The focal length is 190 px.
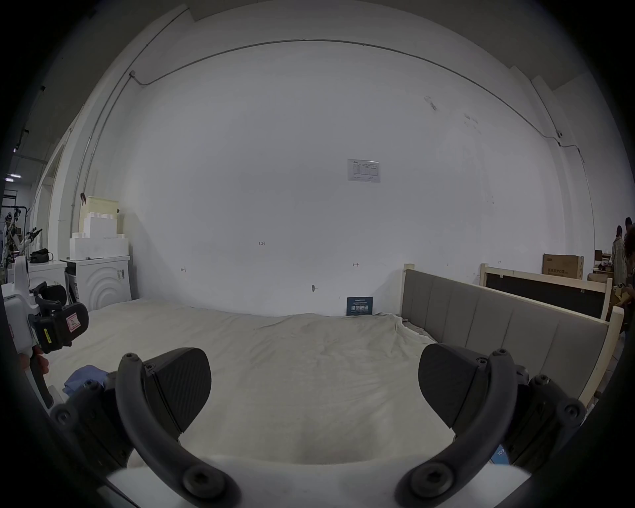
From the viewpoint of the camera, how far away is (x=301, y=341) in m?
0.799

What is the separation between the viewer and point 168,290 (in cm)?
117.8

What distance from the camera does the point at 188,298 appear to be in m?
1.181

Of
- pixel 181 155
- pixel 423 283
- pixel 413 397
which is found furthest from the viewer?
pixel 181 155

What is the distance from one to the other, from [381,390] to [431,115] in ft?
6.331

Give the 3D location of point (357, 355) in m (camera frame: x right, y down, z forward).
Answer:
(0.157, 0.400, 0.666)

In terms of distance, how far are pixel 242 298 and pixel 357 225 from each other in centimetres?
91.0

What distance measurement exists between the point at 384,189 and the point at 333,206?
1.235 ft

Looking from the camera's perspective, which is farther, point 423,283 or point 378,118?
point 378,118

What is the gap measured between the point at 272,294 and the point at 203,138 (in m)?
1.340

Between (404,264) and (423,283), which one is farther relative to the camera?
(404,264)

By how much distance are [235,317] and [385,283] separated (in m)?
0.995

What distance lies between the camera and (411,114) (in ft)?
3.750

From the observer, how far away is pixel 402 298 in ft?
3.654

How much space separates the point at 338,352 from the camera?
2.292 feet

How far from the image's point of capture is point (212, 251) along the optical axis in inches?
46.26

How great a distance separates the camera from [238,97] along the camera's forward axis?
1.122 meters

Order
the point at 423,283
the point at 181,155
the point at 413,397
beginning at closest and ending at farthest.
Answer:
the point at 413,397
the point at 423,283
the point at 181,155

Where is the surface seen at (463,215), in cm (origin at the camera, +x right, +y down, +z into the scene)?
(116.7, -31.0, 118.7)

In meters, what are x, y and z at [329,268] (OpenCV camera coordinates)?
(0.076, 0.090, 1.193)

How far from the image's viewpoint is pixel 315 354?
68.5cm

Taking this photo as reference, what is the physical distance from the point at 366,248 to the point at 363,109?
3.529 feet

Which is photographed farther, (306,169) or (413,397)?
(306,169)
